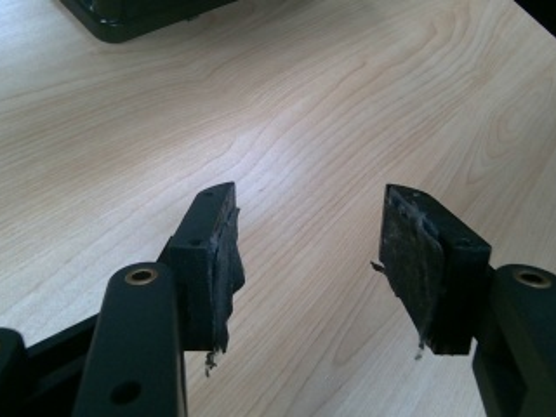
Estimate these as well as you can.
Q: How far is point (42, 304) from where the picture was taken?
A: Around 0.158 meters.
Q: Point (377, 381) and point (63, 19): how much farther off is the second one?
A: Around 0.033 meters.
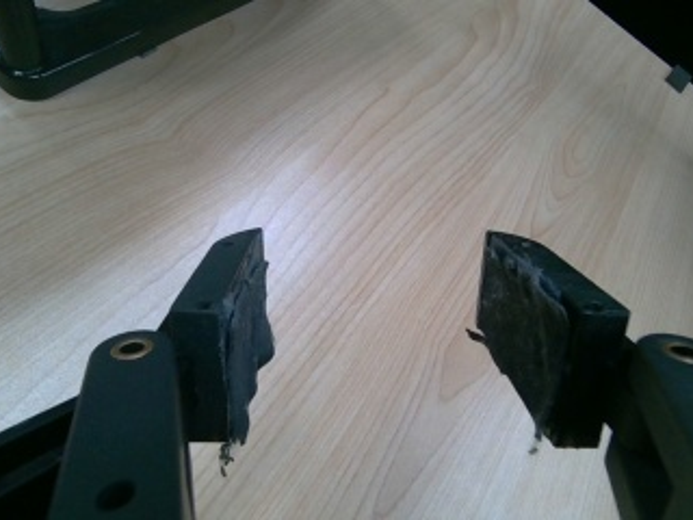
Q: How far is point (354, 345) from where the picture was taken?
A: Around 0.210 meters.
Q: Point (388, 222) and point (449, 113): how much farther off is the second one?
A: Around 0.065 meters.
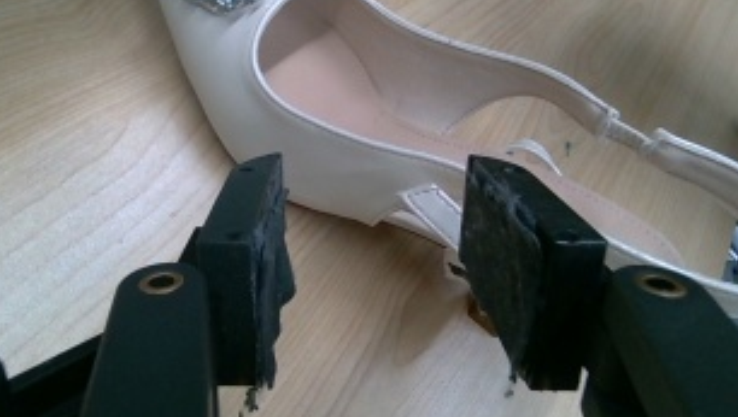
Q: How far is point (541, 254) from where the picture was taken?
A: Around 0.079 meters.
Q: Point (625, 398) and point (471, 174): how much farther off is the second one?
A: Around 0.031 meters.
